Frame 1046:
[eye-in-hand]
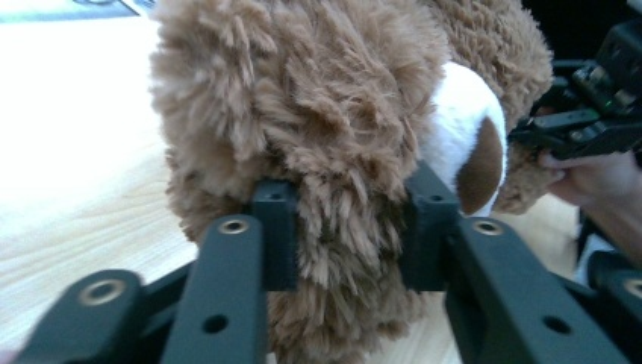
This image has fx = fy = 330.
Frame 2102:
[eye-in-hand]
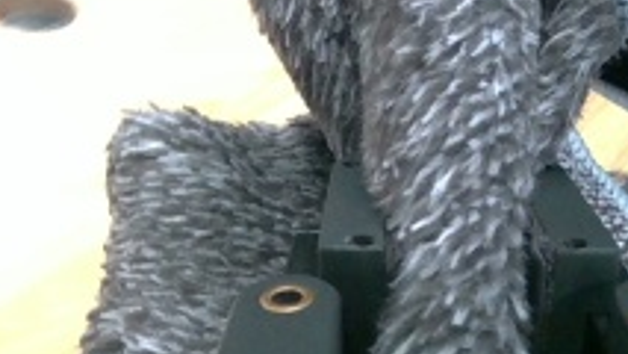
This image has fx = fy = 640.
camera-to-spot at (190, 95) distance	38.7 centimeters
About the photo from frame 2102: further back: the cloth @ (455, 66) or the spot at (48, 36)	the spot at (48, 36)
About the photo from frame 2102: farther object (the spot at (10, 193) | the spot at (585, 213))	the spot at (10, 193)
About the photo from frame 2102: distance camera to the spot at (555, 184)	9.6 centimeters
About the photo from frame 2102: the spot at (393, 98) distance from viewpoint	9.2 centimeters
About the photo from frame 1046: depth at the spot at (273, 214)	7.9 centimeters
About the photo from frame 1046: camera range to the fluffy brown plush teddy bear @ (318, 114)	8.5 centimeters
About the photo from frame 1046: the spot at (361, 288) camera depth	8.9 centimeters
